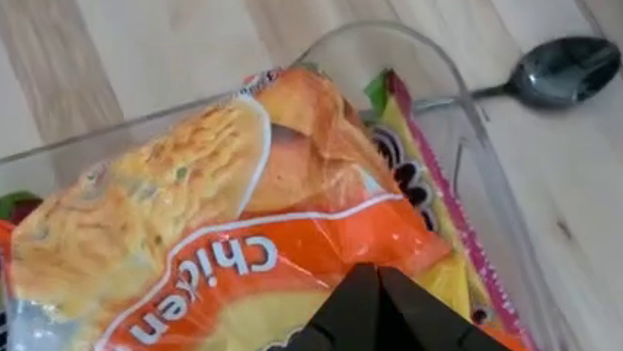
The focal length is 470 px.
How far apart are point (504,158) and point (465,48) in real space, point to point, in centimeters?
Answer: Estimated: 6.7 cm.
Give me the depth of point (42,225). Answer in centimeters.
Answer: The depth is 13.5 cm.
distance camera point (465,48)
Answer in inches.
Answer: Its depth is about 10.7 in.
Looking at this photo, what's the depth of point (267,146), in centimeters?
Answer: It's 12.4 cm away.
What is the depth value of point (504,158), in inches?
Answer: 10.1 in, roughly.
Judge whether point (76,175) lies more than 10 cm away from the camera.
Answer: Yes.
